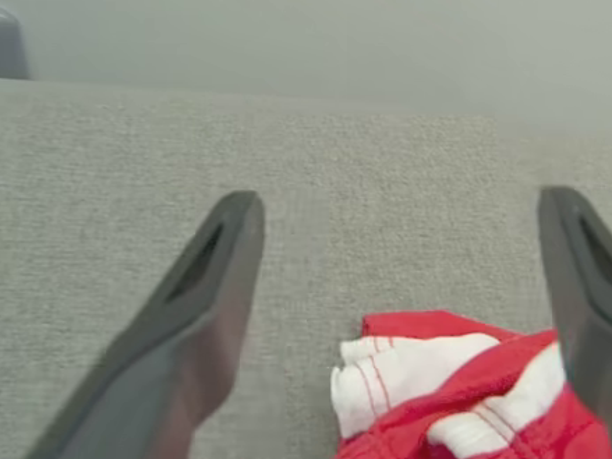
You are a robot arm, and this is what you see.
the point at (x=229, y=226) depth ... 3.9 in
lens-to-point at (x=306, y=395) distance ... 10.4 in
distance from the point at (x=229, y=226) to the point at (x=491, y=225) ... 10.6 in
